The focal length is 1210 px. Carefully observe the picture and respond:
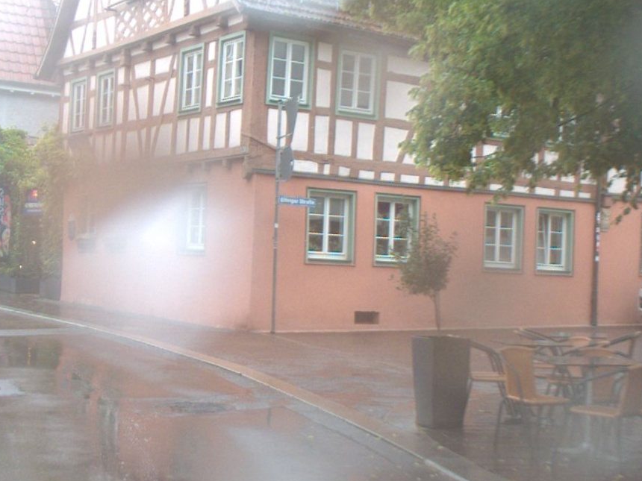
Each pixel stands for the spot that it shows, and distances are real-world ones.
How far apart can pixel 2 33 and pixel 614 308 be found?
20357 mm

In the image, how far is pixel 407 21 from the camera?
13.9 meters

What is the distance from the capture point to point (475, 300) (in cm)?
2406

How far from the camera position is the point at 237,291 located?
71.0 feet

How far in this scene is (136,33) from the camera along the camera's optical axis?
82.4ft

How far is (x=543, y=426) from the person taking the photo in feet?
32.4

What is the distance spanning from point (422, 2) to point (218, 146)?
9273 mm

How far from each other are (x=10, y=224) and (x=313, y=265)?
1299 cm

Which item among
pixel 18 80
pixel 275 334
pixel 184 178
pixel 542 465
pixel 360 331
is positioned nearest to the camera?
pixel 542 465

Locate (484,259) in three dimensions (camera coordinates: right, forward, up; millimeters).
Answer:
(3261, 24172, -365)

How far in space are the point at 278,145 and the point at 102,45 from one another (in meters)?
6.85

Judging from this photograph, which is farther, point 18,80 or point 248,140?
point 18,80

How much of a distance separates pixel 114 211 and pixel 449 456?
18437 mm

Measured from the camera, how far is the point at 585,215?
25.8m

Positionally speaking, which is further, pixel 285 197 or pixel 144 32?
pixel 144 32

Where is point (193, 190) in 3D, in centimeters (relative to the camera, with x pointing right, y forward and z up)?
(-251, 2361, 94)

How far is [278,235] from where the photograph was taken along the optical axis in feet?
70.0

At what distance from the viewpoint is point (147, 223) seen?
24.9 m

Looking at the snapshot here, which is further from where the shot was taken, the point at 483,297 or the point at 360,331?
the point at 483,297

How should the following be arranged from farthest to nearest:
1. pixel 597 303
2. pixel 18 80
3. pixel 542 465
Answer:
pixel 18 80 → pixel 597 303 → pixel 542 465

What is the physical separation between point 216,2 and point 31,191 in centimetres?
1064

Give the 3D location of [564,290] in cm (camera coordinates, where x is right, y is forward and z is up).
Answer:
(509, 2544, -99)

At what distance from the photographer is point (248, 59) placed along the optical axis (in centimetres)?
2144
